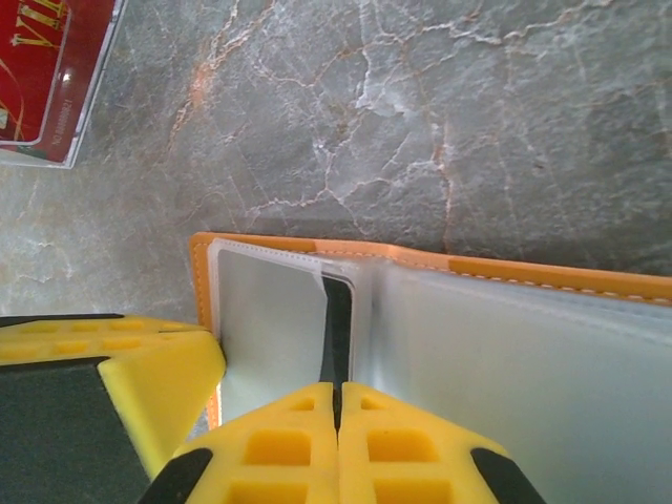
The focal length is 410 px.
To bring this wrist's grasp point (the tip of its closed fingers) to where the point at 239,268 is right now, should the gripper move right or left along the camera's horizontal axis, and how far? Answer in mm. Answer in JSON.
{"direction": "left", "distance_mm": 31}

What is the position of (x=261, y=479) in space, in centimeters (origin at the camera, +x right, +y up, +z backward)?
(-1.1, -3.2, -5.7)

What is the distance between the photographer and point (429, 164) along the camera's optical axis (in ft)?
0.299

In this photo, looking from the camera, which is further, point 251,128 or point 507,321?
point 251,128

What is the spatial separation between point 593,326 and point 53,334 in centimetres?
14.0

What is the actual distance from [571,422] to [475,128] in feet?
0.190

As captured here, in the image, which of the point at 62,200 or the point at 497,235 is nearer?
the point at 497,235

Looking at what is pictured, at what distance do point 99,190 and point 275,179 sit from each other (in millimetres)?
113

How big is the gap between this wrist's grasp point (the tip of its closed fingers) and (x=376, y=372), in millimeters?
11

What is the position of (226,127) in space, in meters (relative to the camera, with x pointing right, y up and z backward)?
(-0.036, 0.038, -0.128)

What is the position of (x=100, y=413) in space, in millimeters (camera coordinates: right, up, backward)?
(-58, -40, -99)

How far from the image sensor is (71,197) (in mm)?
205

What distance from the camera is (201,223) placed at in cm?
14.5

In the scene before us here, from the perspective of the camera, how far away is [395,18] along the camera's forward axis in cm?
8.9

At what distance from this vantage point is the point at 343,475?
57mm

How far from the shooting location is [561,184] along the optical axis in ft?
0.252

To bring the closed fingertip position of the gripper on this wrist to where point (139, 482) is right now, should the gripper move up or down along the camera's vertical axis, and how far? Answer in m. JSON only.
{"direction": "down", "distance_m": 0.025}

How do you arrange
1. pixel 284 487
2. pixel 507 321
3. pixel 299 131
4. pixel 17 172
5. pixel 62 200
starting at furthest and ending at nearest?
pixel 17 172 > pixel 62 200 > pixel 299 131 > pixel 507 321 > pixel 284 487

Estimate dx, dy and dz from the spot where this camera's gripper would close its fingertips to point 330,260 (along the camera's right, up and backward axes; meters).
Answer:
(-0.003, 0.032, -0.008)

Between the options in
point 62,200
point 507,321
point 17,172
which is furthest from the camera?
point 17,172

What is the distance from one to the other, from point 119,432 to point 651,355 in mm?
115

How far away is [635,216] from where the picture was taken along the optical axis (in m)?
0.071

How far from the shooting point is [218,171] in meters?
0.134

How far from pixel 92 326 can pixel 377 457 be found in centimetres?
10.5

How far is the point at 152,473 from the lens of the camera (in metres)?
0.106

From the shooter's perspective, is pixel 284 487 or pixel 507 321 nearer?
pixel 284 487

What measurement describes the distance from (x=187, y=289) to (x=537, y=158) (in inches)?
5.16
